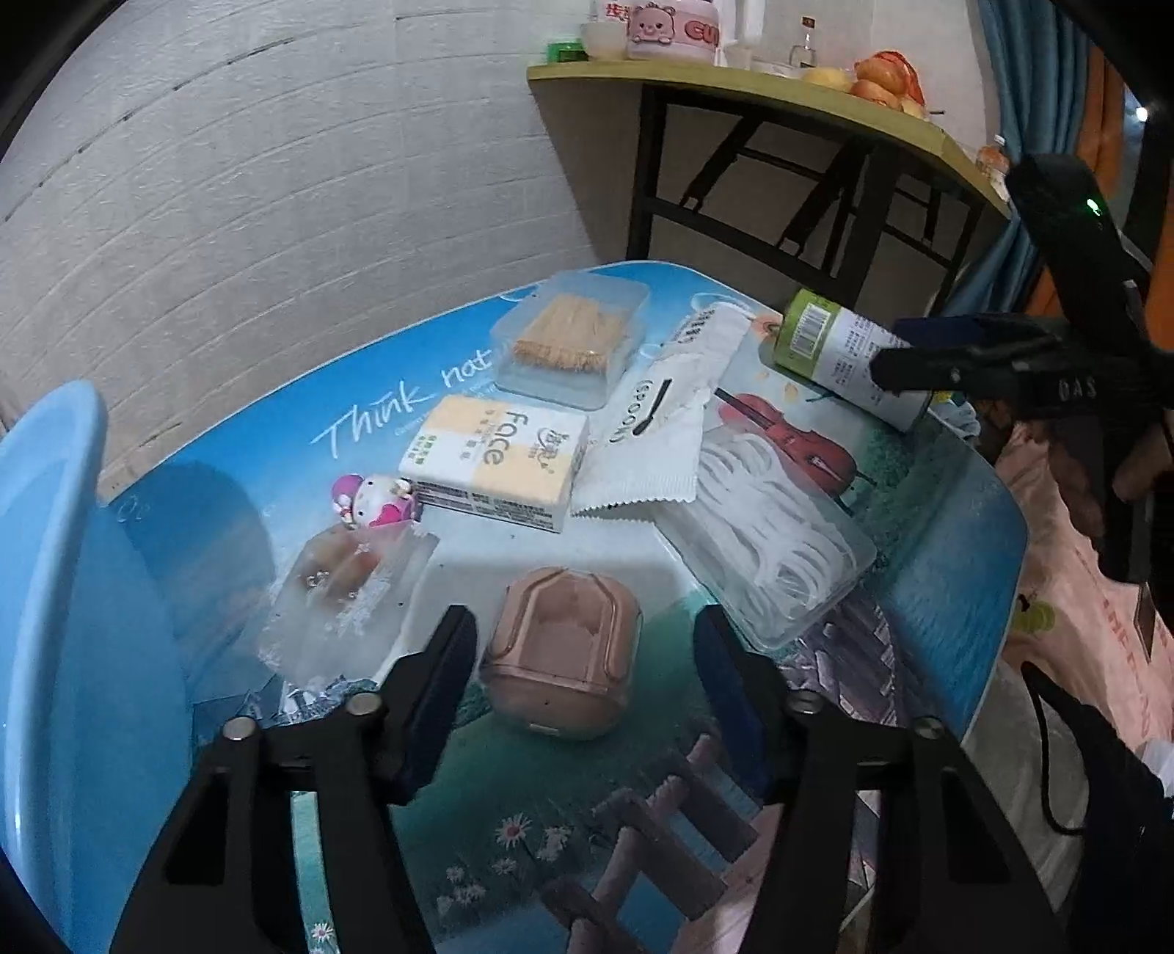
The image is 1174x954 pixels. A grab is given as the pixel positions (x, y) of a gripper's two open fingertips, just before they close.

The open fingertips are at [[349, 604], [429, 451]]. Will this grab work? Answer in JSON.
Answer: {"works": false, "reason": "too_narrow"}

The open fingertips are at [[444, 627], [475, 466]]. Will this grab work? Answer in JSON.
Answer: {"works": false, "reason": "finger_hits_object"}

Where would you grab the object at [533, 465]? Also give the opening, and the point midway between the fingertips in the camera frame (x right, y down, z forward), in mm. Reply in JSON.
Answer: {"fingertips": [[387, 451], [473, 598]], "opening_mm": 84, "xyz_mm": [-62, 7, 162]}

